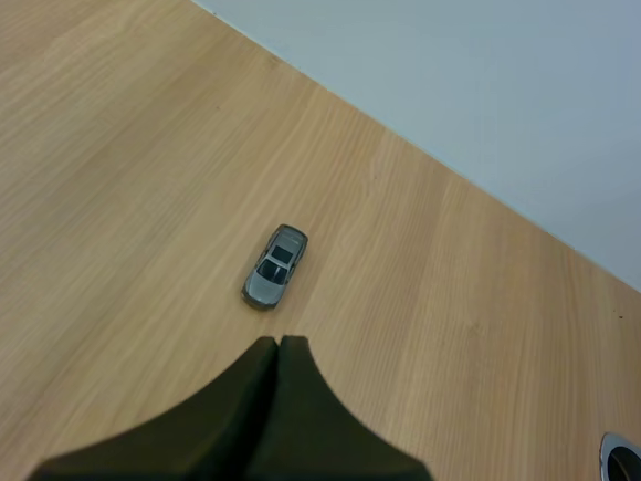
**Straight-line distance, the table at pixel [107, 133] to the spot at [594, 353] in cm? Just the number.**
47.4

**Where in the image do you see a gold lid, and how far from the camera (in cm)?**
gold lid not visible

